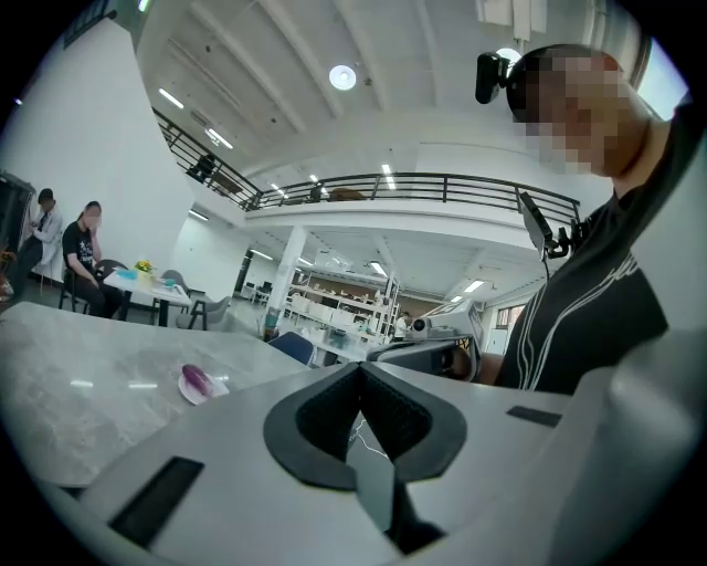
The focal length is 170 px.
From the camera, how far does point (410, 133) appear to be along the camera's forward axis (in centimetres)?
334.6

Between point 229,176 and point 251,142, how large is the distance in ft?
9.176

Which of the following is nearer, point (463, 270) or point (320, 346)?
point (320, 346)

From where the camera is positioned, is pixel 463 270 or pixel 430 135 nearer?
pixel 430 135

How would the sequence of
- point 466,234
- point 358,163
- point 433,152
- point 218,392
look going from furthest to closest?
point 358,163
point 433,152
point 466,234
point 218,392

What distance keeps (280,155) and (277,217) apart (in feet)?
11.198

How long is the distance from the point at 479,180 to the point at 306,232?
11.561 ft

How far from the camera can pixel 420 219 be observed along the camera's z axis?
8.134 feet

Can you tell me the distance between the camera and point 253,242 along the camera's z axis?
5.442 metres

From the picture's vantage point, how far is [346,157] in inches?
205.88

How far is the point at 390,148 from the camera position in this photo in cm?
446.4

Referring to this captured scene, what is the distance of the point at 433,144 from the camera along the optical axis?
2.842 m

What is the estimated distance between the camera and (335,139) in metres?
4.257

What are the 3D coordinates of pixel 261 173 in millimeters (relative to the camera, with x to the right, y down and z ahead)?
(-3798, -4380, 5523)

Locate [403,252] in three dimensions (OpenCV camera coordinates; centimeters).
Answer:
(120.9, -73.5, 409.7)

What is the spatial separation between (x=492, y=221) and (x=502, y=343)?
4.362m

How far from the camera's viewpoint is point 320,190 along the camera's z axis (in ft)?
12.859
